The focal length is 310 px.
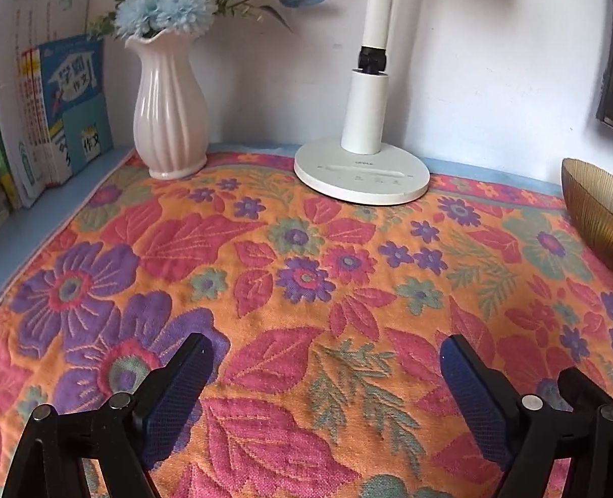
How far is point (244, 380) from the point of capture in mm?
150

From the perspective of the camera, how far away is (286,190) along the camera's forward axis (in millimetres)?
309

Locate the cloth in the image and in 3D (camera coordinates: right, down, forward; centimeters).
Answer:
(317, 278), at (0.7, 2.0, 21.4)

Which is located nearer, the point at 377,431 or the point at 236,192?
the point at 377,431

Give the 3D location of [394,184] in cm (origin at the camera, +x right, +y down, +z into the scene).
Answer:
(8.9, -6.6, 30.4)

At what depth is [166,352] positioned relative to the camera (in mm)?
157

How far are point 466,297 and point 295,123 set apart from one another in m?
0.344

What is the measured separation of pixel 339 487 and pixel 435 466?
4.7cm

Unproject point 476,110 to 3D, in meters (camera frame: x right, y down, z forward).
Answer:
(0.258, -0.214, 0.391)

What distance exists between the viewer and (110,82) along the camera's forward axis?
0.384 meters

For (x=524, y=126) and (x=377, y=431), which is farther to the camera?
(x=524, y=126)

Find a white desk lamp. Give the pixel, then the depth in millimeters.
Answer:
(362, 166), 332 millimeters

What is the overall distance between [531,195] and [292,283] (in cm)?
36.8

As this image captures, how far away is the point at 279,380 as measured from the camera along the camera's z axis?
0.497 feet

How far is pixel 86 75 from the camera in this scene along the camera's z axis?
33.0 cm

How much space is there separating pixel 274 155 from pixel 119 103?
0.995 ft

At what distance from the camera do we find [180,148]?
1.002 ft

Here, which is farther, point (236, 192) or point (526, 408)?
point (236, 192)

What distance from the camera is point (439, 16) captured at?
1.024ft
